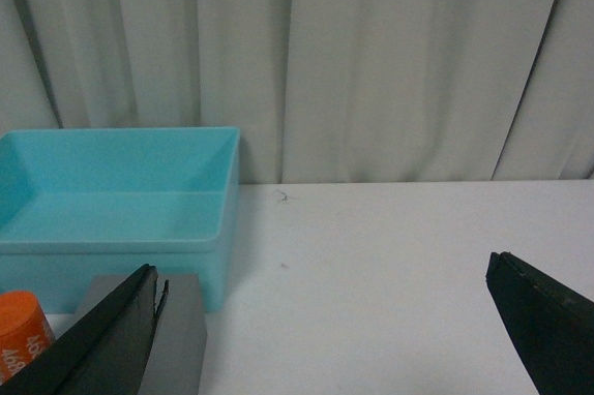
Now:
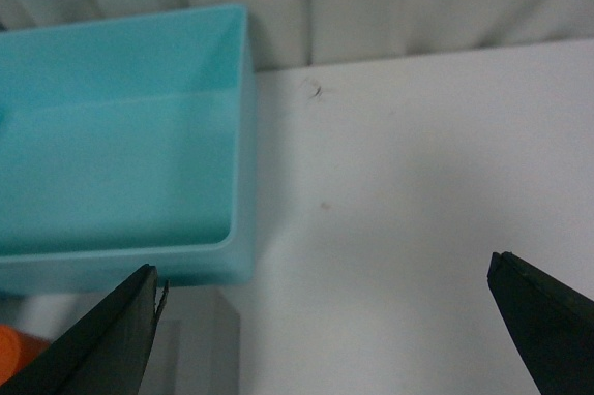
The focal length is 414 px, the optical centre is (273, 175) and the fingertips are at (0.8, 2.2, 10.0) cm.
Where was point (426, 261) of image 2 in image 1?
[360, 303]
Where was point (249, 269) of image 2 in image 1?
[220, 294]
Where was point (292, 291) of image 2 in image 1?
[252, 319]
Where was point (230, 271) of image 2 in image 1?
[207, 281]
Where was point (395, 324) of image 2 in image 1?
[333, 344]
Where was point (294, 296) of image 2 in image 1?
[253, 322]
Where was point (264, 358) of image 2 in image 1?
[223, 364]
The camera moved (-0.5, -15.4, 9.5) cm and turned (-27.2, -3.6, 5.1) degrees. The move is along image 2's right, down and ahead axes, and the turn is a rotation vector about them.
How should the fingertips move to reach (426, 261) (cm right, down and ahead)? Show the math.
Match in image 1: (360, 303)
Lens distortion: small
With the camera's turn undone = (360, 303) rotated by (27.2, 3.6, -5.1) degrees = (388, 93)
Parallax in y = 93 - 261 = -168 px
Pixels from centre = 93 - 175 = -82 px
Depth = (focal length * move down - pixels from centre * move ahead) / parallax = (414 * (-15.4) - (-82) * 9.5) / (-168) = (-6375.6 - (-779)) / (-168) = -5596.6 / (-168) = 33.3 cm
Right of the camera = (x - centre x) * depth / focal length = (426 - 273) * 33.3 / 414 = 12.3 cm
Down from the camera = (y - centre y) * depth / focal length = (261 - 175) * 33.3 / 414 = 6.9 cm
Offset = (right, down, depth) - fingertips = (12.3, 6.9, 33.3) - (0.8, 2.2, 10.0) = (11.5, 4.7, 23.3) cm
Would the fingertips close on that exact spot? no
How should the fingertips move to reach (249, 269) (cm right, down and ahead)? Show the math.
Match in image 1: (220, 294)
Lens distortion: small
With the camera's turn undone = (220, 294) rotated by (27.2, 3.6, -5.1) degrees = (249, 96)
Parallax in y = 96 - 269 = -173 px
Pixels from centre = 96 - 175 = -79 px
Depth = (focal length * move down - pixels from centre * move ahead) / parallax = (414 * (-15.4) - (-79) * 9.5) / (-173) = (-6375.6 - (-750.5)) / (-173) = -5625.1 / (-173) = 32.5 cm
Right of the camera = (x - centre x) * depth / focal length = (249 - 273) * 32.5 / 414 = -1.9 cm
Down from the camera = (y - centre y) * depth / focal length = (269 - 175) * 32.5 / 414 = 7.4 cm
Offset = (right, down, depth) - fingertips = (-1.9, 7.4, 32.5) - (0.8, 2.2, 10.0) = (-2.7, 5.2, 22.5) cm
Would the fingertips close on that exact spot? no
